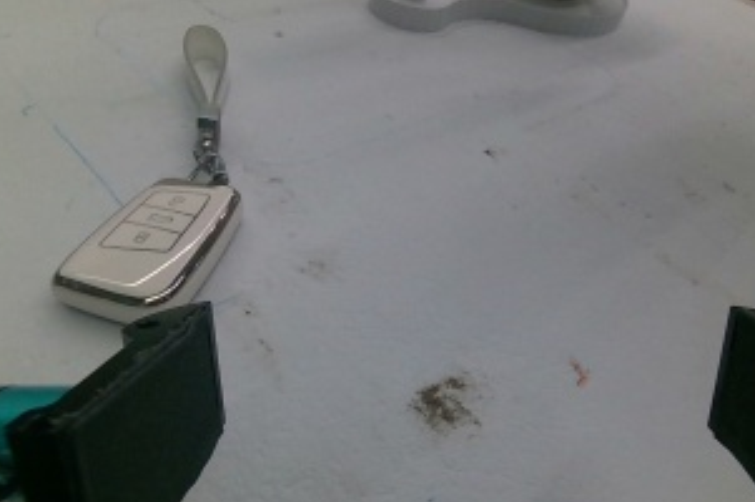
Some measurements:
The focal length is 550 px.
Q1. What size is the car key fob at (136, 272) along its longest edge? Reply in plain English.
A1. Taking its longest dimension, the car key fob at (136, 272) measures about 2.6 inches.

